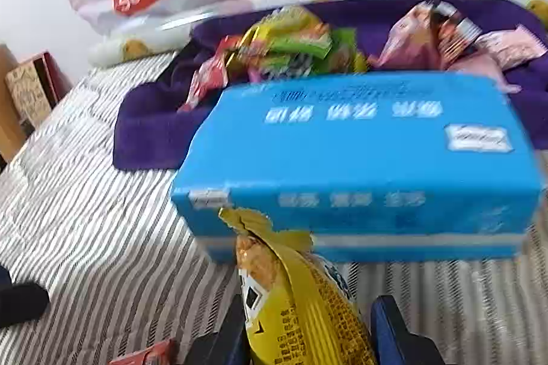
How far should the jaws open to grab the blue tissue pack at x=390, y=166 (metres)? 0.092 m
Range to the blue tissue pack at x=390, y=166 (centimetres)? 13.7 cm
